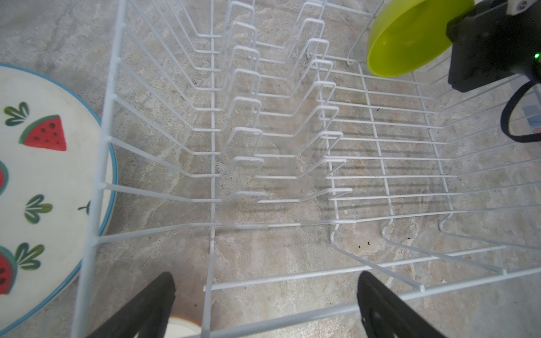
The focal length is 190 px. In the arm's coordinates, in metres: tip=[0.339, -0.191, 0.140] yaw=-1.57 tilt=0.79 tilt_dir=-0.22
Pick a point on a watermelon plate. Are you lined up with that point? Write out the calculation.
Watermelon plate: at (44, 175)
Going straight down, the gripper lands at: (239, 257)
Offset right in the image ≈ -0.173 m
Offset up in the image ≈ 0.068 m
Image right, in the arm's axes = (cos(yaw), sin(yaw)) = (cos(-1.57), sin(-1.57)) = (0.001, -1.000)
Image up, in the arm's axes = (-sin(yaw), cos(yaw)) = (1.000, 0.001)
Move = offset right × image right + offset up × image up = -0.173 × (0.001, -1.000) + 0.068 × (1.000, 0.001) = (0.068, 0.173) m
Target = tip + move = (0.339, -0.191) + (0.068, 0.173) = (0.407, -0.018) m
Length of the move = √(0.068² + 0.173²) = 0.186 m
Lined up (within 0.02 m)? 0.186 ≥ 0.02, so no
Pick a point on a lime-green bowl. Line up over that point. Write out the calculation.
Lime-green bowl: at (403, 41)
Going straight down, the gripper lands at: (239, 257)
Offset right in the image ≈ 0.213 m
Offset up in the image ≈ 0.266 m
Image right, in the arm's axes = (cos(yaw), sin(yaw)) = (cos(-1.57), sin(-1.57)) = (0.001, -1.000)
Image up, in the arm's axes = (-sin(yaw), cos(yaw)) = (1.000, 0.001)
Move = offset right × image right + offset up × image up = 0.213 × (0.001, -1.000) + 0.266 × (1.000, 0.001) = (0.266, -0.213) m
Target = tip + move = (0.339, -0.191) + (0.266, -0.213) = (0.605, -0.404) m
Length of the move = √(0.266² + (-0.213)²) = 0.341 m
Lined up already (within 0.02 m)? 0.341 ≥ 0.02, so no
